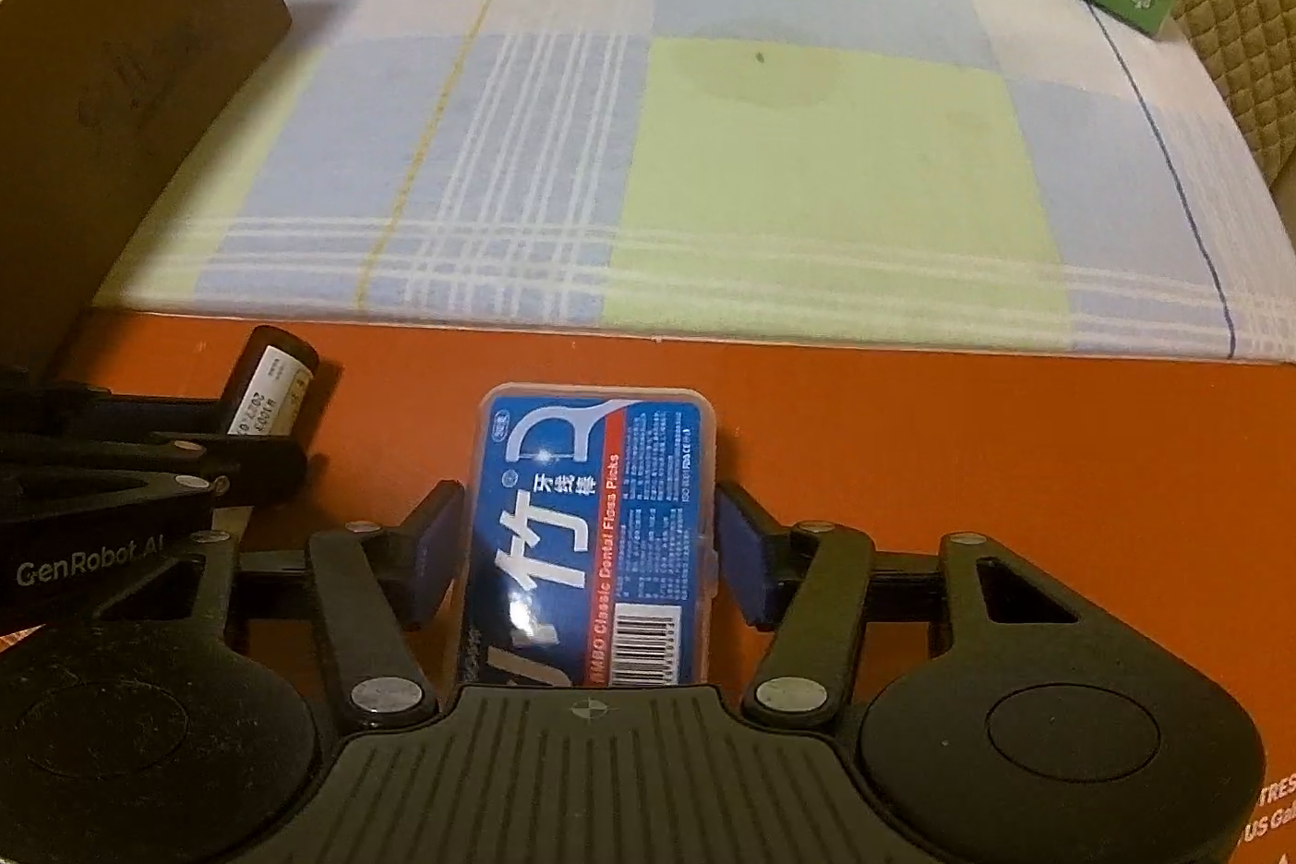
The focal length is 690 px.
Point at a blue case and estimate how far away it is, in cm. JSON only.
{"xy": [592, 577], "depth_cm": 12.2}
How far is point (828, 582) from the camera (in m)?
0.08
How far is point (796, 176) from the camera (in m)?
0.22
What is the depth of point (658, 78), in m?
0.25
